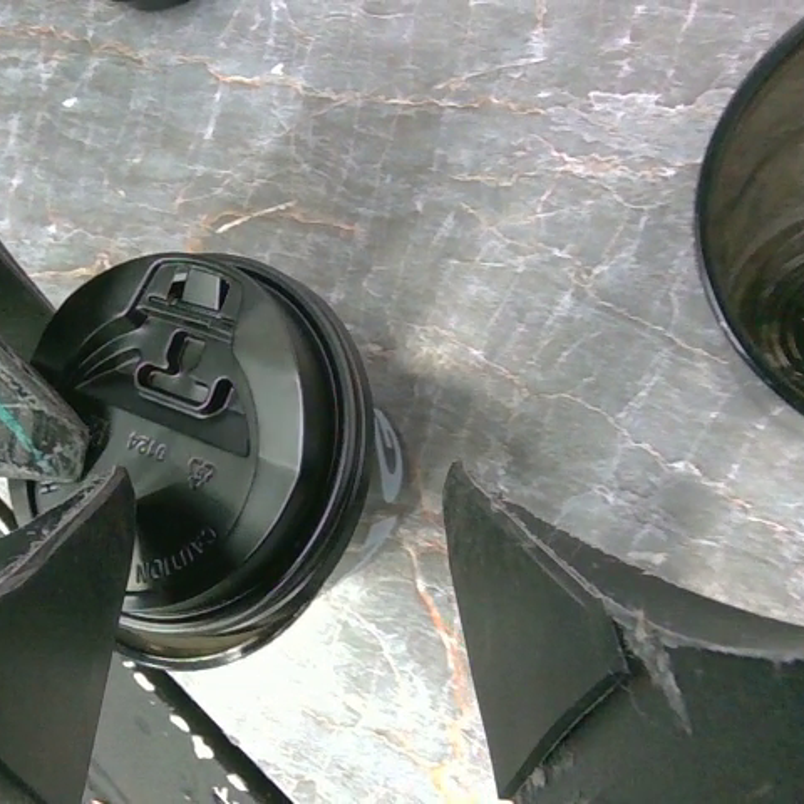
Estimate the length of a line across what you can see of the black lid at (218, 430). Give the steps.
True span ≈ 8.7 cm
Endpoints: (165, 255), (279, 632)
Span in the image = sqrt((279 - 165)^2 + (632 - 255)^2) = 394 px
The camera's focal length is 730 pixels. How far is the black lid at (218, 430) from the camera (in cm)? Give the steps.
Depth = focal length * true span / span in the image = 730 * 8.7 / 394 = 16.1 cm
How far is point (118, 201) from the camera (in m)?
0.307
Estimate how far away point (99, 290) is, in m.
0.170
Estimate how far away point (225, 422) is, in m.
0.152
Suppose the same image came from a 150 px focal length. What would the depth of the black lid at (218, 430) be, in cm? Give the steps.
Depth = focal length * true span / span in the image = 150 * 8.7 / 394 = 3.3 cm
